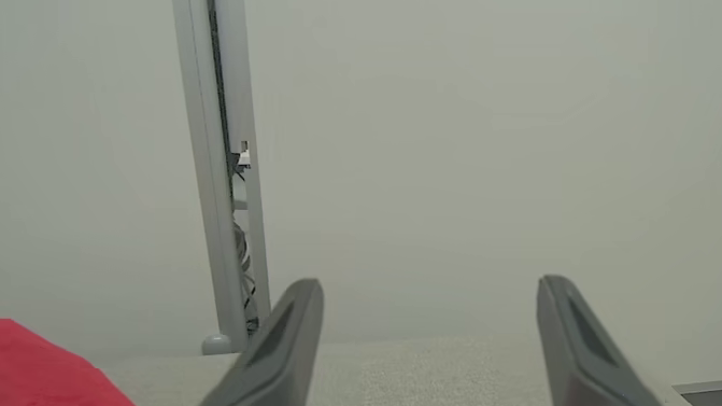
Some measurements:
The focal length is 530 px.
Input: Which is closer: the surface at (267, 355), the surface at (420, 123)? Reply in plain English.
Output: Going with the surface at (267, 355).
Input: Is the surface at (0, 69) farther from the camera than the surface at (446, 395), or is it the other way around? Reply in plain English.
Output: The farther one is the surface at (0, 69).
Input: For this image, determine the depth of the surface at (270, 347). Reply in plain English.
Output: Approximately 0.089 m.
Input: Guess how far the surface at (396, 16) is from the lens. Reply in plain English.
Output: About 0.662 m.
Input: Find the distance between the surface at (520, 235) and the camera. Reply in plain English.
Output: About 0.747 m from the camera.
